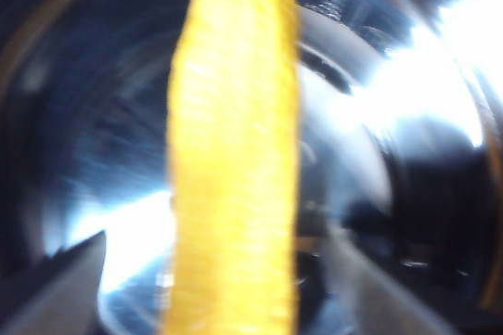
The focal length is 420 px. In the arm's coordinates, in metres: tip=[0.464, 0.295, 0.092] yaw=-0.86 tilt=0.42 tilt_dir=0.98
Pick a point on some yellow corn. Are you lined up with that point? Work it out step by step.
Yellow corn: pixel (234, 168)
Spot straight below the gripper: (227, 237)
Error right in the image ≈ 0.002 m
Error up in the image ≈ 0.022 m
Image right, in the arm's axes = (cos(yaw), sin(yaw)) = (cos(-0.86), sin(-0.86)) = (0.652, -0.758)
Image up, in the arm's axes = (-sin(yaw), cos(yaw)) = (0.758, 0.652)
Move = error right × image right + error up × image up = 0.002 × (0.652, -0.758) + 0.022 × (0.758, 0.652) = (0.018, 0.013) m
Target = tip + move = (0.464, 0.295) + (0.018, 0.013) = (0.482, 0.308) m
Distance to move = √(0.018² + 0.013²) = 0.022 m
Lined up (within 0.02 m)? 0.022 ≥ 0.02, so no
